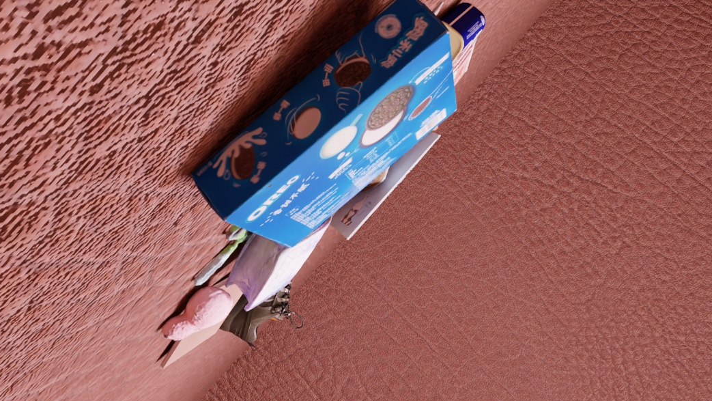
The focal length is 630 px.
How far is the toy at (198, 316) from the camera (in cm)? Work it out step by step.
Endpoints: (161, 330), (232, 298)
True size ≈ 11.2 cm
Size in the image = √((232 − 161)² + (330 − 298)²) = 78 px
Depth = focal length × true size / size in the image = 630 × 11.2 / 78 = 90.5 cm
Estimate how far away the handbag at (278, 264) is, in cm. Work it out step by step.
Endpoints: (329, 218), (245, 308)
True size ≈ 18.0 cm
Size in the image = √((329 − 245)² + (308 − 218)²) = 123 px
Depth = focal length × true size / size in the image = 630 × 18.0 / 123 = 92.2 cm
